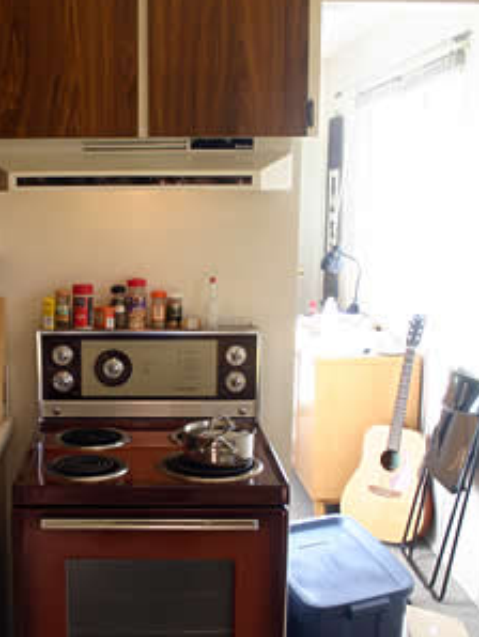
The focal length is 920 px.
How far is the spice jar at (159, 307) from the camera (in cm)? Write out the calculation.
Edge pixels: (158, 289), (157, 329)
Actual size ≈ 11.8 cm
Apparent size = sqrt((158 - 157)^2 + (329 - 289)^2) = 40 px
Distance = focal length * actual size / apparent size = 920 * 11.8 / 40 = 271.4 cm
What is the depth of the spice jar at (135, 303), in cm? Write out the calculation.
Edge pixels: (136, 277), (138, 330)
Actual size ≈ 15.5 cm
Apparent size = sqrt((138 - 136)^2 + (330 - 277)^2) = 53 px
Distance = focal length * actual size / apparent size = 920 * 15.5 / 53 = 269.1 cm
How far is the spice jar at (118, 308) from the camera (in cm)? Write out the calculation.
Edge pixels: (117, 283), (119, 329)
Actual size ≈ 13.4 cm
Apparent size = sqrt((119 - 117)^2 + (329 - 283)^2) = 46 px
Distance = focal length * actual size / apparent size = 920 * 13.4 / 46 = 268.0 cm
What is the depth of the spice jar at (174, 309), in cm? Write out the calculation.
Edge pixels: (175, 293), (174, 329)
Actual size ≈ 10.5 cm
Apparent size = sqrt((175 - 174)^2 + (329 - 293)^2) = 36 px
Distance = focal length * actual size / apparent size = 920 * 10.5 / 36 = 268.3 cm
